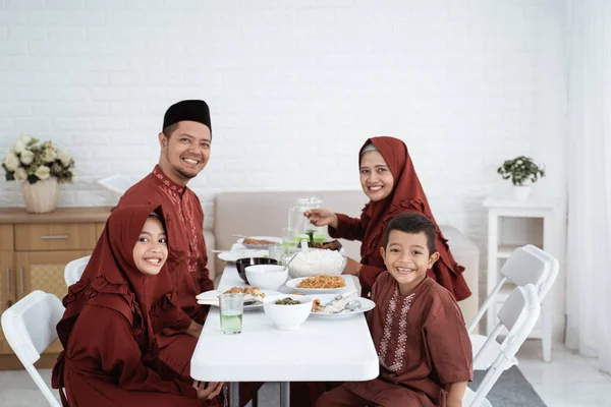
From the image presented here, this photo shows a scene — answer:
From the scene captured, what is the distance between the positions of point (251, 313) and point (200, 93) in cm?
256

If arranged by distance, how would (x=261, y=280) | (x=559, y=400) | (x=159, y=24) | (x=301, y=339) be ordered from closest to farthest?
(x=301, y=339)
(x=261, y=280)
(x=559, y=400)
(x=159, y=24)

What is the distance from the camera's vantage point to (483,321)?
4.60 metres

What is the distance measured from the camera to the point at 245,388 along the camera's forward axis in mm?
2867

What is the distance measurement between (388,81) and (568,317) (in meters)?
1.76

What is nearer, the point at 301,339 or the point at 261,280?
the point at 301,339

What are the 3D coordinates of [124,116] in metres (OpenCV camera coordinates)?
(-1.08, -0.52, 4.56)

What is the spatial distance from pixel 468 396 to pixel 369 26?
2.70m

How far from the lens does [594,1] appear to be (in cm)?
395

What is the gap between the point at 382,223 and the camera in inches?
118

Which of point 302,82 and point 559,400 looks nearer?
point 559,400

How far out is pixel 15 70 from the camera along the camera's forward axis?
450cm

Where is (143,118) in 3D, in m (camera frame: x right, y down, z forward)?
(-0.97, -0.51, 4.57)

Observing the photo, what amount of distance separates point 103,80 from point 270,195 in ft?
3.97

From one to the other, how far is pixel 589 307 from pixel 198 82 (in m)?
2.58

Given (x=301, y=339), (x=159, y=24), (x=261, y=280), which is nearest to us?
(x=301, y=339)

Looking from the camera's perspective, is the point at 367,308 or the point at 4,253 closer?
the point at 367,308

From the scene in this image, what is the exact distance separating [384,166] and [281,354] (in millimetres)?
1359

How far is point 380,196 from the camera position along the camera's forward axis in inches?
121

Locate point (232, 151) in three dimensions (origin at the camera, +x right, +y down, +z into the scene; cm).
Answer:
(-44, -32, 461)

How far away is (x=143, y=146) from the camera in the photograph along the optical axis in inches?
181

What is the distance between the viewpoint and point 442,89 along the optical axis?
459 centimetres

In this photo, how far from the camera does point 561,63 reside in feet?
15.0
